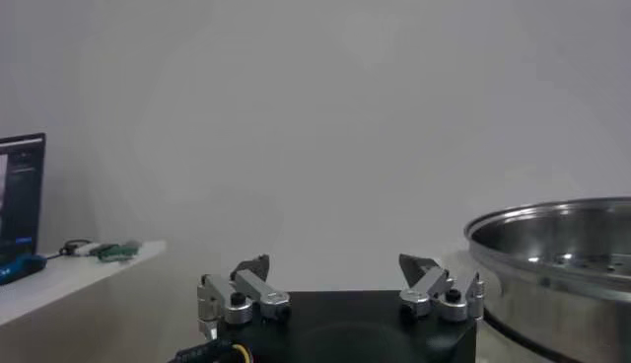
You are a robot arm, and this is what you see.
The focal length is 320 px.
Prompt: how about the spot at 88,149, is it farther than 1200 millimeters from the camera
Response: No.

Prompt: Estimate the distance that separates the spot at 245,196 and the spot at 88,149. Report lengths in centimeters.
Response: 38.1 centimeters.

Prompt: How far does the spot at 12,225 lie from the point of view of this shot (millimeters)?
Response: 630 millimeters.

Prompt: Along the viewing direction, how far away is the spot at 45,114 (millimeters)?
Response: 731 millimeters.

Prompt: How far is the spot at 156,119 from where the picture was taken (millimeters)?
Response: 704 millimeters.

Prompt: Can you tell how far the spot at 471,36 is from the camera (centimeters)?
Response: 61.5 centimeters.

